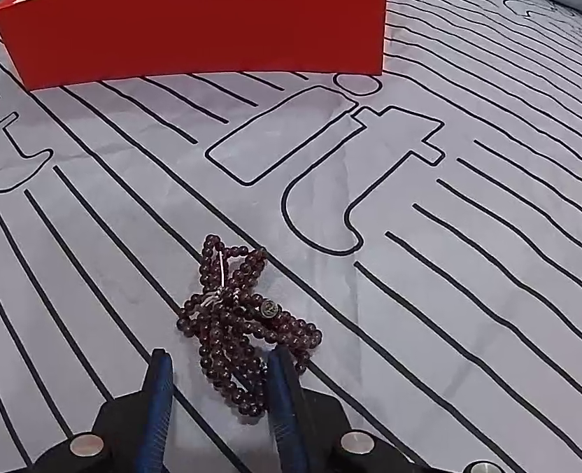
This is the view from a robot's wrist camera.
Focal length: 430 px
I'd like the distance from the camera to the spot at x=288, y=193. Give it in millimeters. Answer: 173
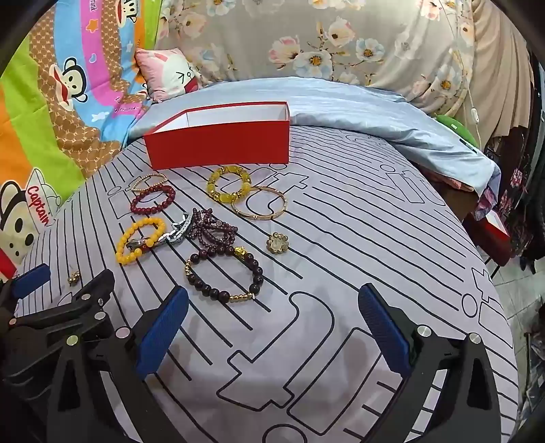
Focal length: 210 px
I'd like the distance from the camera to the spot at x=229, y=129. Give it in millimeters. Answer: 263
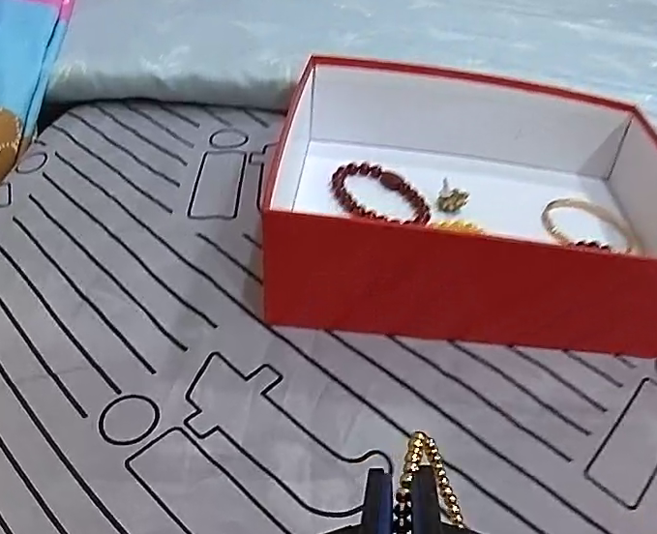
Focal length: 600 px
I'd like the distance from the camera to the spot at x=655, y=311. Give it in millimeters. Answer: 251
